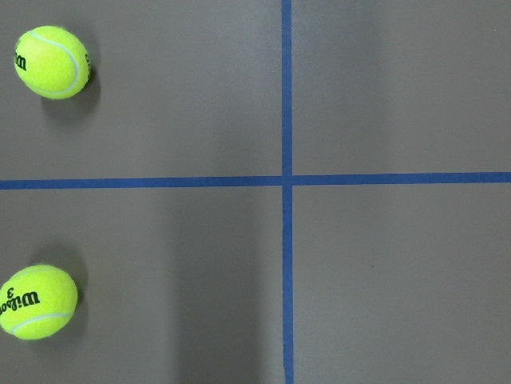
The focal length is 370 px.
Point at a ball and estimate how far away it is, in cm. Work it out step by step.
Position in the image: (40, 296)
Edges: (38, 265), (38, 338)
Span in pixels = 338 − 265 = 73 px
Real span ≈ 6.7 cm
Distance = focal length × real span / span in pixels = 370 × 6.7 / 73 = 34.0 cm
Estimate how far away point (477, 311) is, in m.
0.348
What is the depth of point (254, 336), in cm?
36.7
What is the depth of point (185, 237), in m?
0.379
